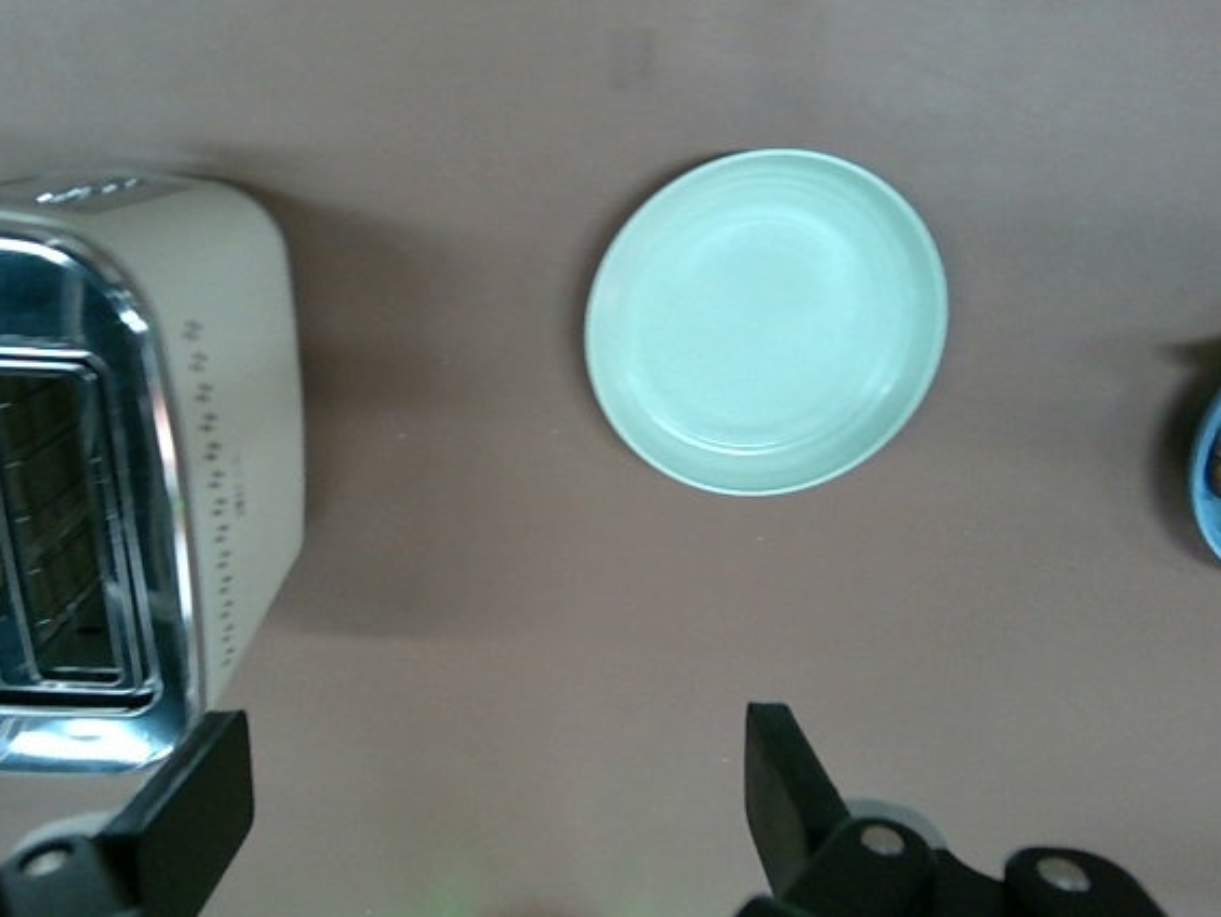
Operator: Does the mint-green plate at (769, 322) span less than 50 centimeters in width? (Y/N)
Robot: Y
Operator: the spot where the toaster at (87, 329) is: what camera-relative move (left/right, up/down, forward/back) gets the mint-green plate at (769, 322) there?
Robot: left by 28.9 centimeters, down by 2.1 centimeters and back by 18.2 centimeters
